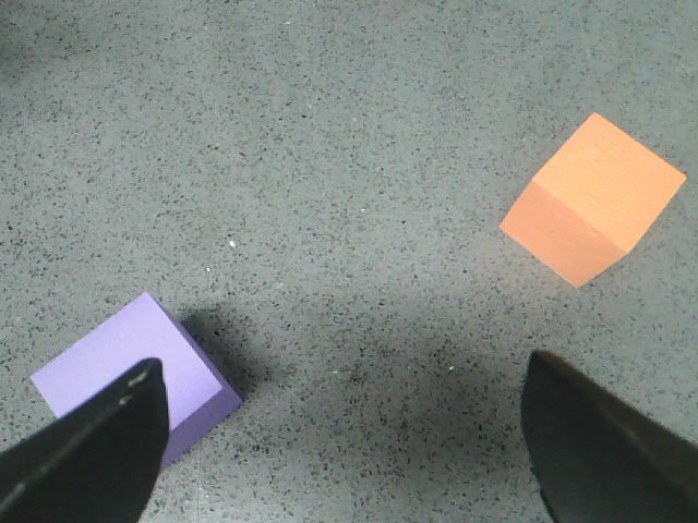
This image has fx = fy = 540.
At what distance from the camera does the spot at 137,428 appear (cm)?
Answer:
10.0
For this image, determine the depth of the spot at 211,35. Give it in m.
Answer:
0.386
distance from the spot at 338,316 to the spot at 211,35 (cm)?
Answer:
22.5
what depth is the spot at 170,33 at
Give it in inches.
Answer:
15.1
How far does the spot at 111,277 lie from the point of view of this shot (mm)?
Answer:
318
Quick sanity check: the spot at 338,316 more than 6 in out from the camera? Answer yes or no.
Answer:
yes
